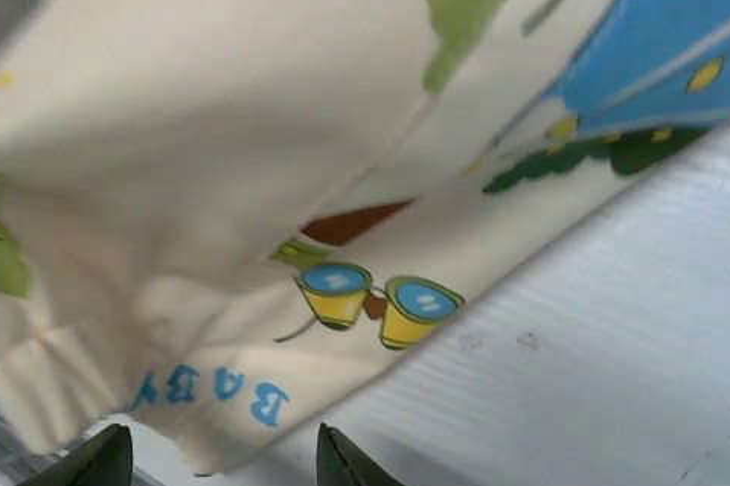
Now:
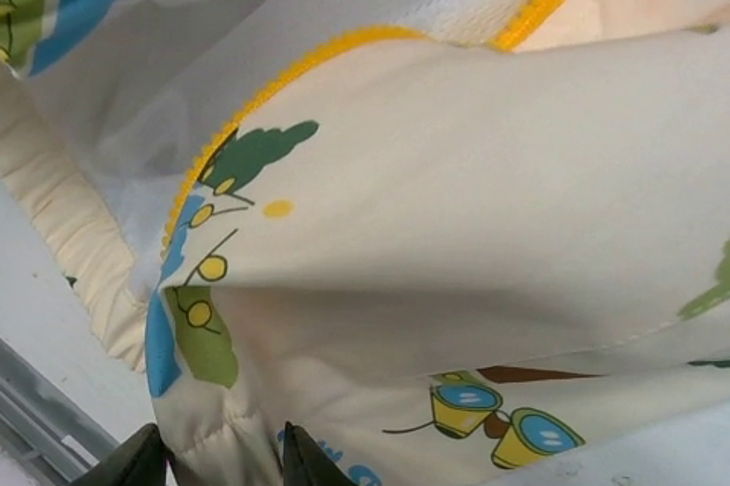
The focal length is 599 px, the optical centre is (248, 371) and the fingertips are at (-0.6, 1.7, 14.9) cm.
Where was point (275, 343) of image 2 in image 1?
[111, 264]
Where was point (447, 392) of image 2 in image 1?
[312, 279]
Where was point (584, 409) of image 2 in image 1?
[446, 260]
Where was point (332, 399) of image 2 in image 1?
[210, 320]
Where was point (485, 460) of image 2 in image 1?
[377, 346]
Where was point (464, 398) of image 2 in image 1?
[332, 282]
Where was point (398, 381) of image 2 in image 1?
[253, 276]
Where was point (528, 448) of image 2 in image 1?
[411, 320]
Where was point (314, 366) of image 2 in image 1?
[173, 285]
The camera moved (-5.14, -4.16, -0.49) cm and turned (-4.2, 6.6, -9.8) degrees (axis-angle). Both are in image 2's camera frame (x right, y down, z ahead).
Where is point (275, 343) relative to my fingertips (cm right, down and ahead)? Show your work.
Match in image 1: (111, 264)
Lens distortion: small
Without the rotation = (111, 264) rotated by (4.2, -6.6, 9.8) degrees = (59, 185)
Disparity in x = 59 - 275 = -216 px
Pixels from centre = 59 - 248 = -189 px
Depth = (focal length * move right - pixels from centre * move ahead) / disparity = (599 * (-5.14) - (-189) * (-0.49)) / (-216) = (-3078.86 - 92.61) / (-216) = -3171.47 / (-216) = 14.7 cm
Right of the camera = (x - centre x) * depth / focal length = (275 - 248) * 14.7 / 599 = 0.7 cm
Down from the camera = (y - centre y) * depth / focal length = (343 - 371) * 14.7 / 599 = -0.7 cm
Offset = (right, down, depth) - fingertips = (0.7, -0.7, 14.7) - (-0.6, 1.7, 14.9) = (1.3, -2.4, -0.2) cm
Is that point where the fingertips would close? no
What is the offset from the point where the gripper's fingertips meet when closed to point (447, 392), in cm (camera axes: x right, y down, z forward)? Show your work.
Match in image 1: (312, 279)
Lens distortion: small
Without the rotation = (312, 279) rotated by (4.2, -6.6, 9.8) degrees = (262, 241)
Disparity in x = 262 - 447 = -185 px
Pixels from centre = 262 - 248 = 14 px
Depth = (focal length * move right - pixels from centre * move ahead) / disparity = (599 * (-5.14) - 14 * (-0.49)) / (-185) = (-3078.86 - (-6.86)) / (-185) = -3072 / (-185) = 16.6 cm
Right of the camera = (x - centre x) * depth / focal length = (447 - 248) * 16.6 / 599 = 5.5 cm
Down from the camera = (y - centre y) * depth / focal length = (392 - 371) * 16.6 / 599 = 0.6 cm
Offset = (right, down, depth) - fingertips = (5.5, 0.6, 16.6) - (-0.6, 1.7, 14.9) = (6.1, -1.1, 1.7) cm
Is that point where the fingertips would close? no
